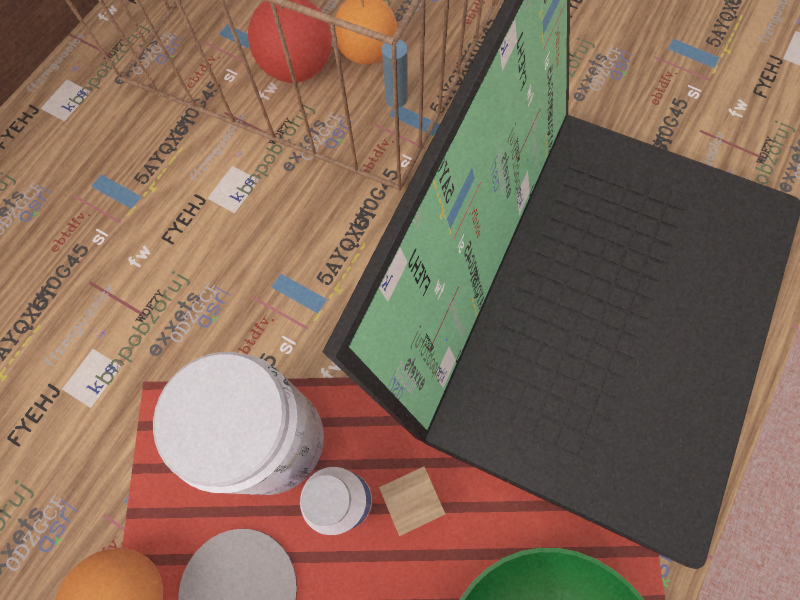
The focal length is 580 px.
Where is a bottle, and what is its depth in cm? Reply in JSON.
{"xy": [335, 501], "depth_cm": 36.1}
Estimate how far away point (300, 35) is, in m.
0.542
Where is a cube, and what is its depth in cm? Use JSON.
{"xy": [412, 501], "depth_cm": 43.2}
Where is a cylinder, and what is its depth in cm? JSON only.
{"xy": [401, 73], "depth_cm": 54.7}
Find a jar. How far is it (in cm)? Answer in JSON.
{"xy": [236, 426], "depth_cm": 34.8}
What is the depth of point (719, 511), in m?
0.451
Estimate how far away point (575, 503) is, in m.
0.454
